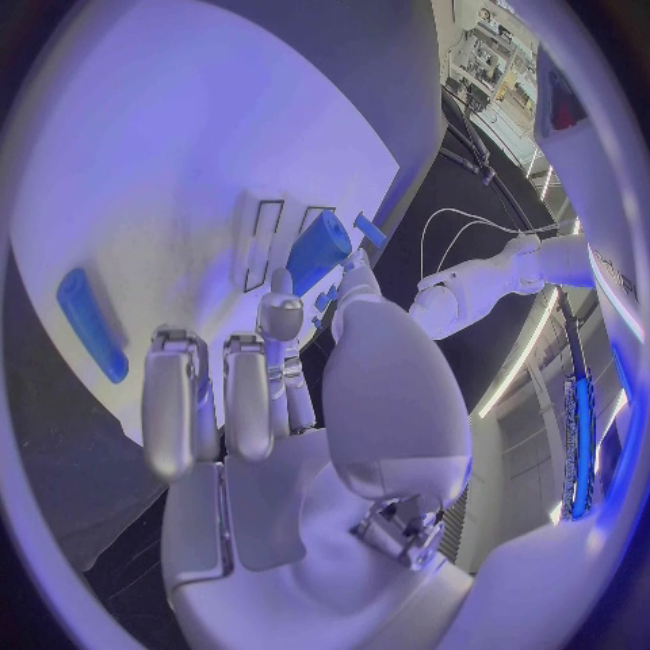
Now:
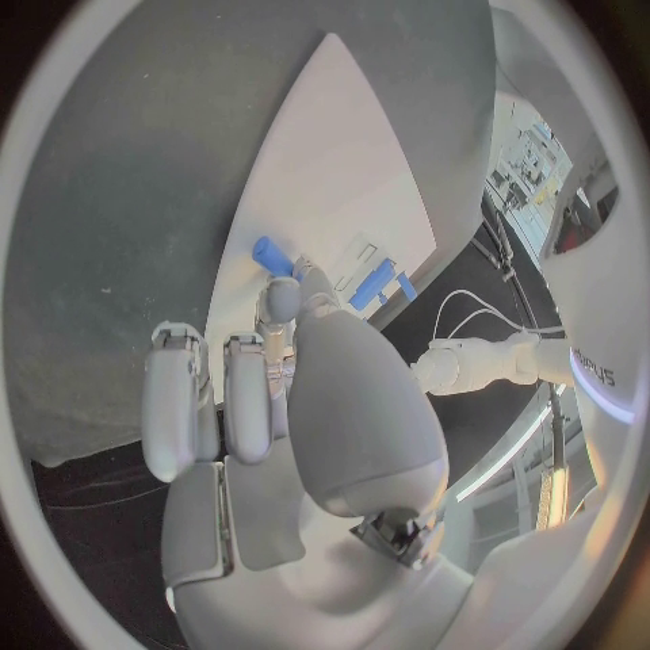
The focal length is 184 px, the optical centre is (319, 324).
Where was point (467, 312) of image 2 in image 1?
[454, 231]
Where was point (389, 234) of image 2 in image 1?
[309, 175]
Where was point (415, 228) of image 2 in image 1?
[354, 150]
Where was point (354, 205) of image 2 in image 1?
[196, 166]
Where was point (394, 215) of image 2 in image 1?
[303, 142]
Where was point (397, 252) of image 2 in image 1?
[339, 194]
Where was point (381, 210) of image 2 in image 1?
[267, 144]
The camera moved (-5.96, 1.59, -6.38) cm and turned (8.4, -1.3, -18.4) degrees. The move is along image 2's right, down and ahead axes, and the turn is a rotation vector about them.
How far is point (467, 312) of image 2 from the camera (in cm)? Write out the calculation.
In image 1: (454, 231)
Lens distortion: too large to triangulate
Depth by eye ≈ 61.9 cm
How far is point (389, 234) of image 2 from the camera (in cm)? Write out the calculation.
In image 1: (309, 175)
Lens distortion: too large to triangulate
Depth by eye ≈ 19.2 cm
